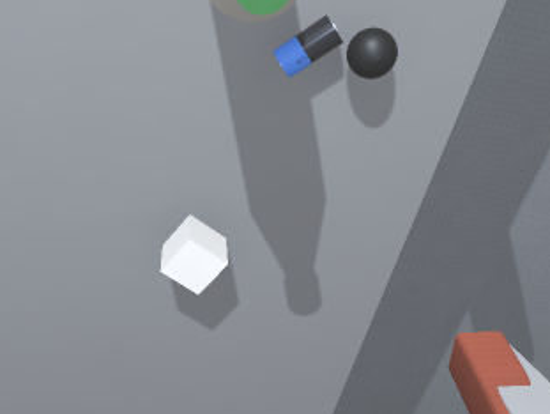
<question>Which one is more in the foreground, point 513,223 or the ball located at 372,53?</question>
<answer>the ball located at 372,53</answer>
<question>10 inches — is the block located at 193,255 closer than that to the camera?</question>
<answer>nope</answer>
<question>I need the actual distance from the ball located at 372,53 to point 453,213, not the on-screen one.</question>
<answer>45.3 inches</answer>
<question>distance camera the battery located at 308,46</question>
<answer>20.1 inches</answer>
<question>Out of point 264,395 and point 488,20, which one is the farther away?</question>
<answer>point 264,395</answer>
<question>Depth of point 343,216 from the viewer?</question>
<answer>24.4 inches</answer>
